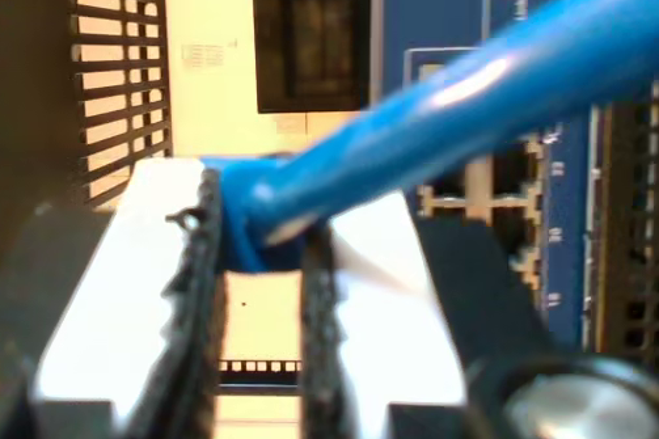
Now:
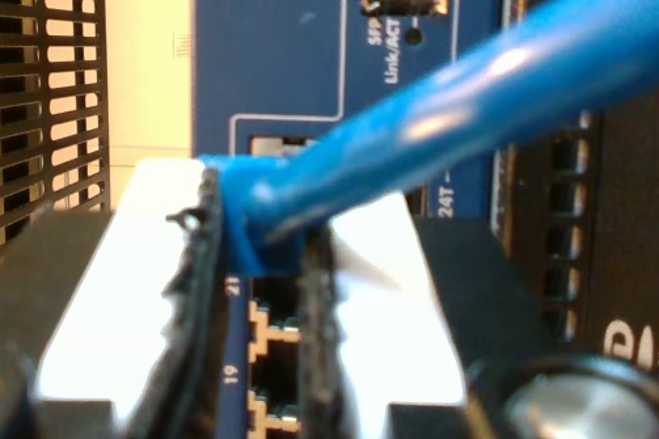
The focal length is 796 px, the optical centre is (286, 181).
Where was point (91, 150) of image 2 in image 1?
[156, 140]
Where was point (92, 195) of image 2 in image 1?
hidden
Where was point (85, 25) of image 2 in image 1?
[148, 27]
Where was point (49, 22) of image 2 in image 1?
[126, 24]
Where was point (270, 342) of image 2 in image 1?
[434, 211]
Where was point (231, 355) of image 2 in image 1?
hidden
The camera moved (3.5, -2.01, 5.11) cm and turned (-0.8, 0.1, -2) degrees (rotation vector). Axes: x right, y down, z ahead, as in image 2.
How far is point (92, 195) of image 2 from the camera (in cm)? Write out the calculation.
In image 1: hidden, so can't triangulate
Depth by eye ~ 51.3 cm
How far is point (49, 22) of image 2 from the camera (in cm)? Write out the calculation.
In image 1: (126, 24)
Lens distortion: small
Without the rotation = (126, 24) rotated by (0.8, -0.1, 2) degrees = (130, 7)
Disparity in x = 130 - 49 = 81 px
Pixels from centre = 130 - 286 = -156 px
Depth = (focal length * move right - pixels from centre * move ahead) / disparity = (796 * 3.5 - (-156) * 5.11) / 81 = (2786 - (-797.16)) / 81 = 3583.16 / 81 = 44.2 cm
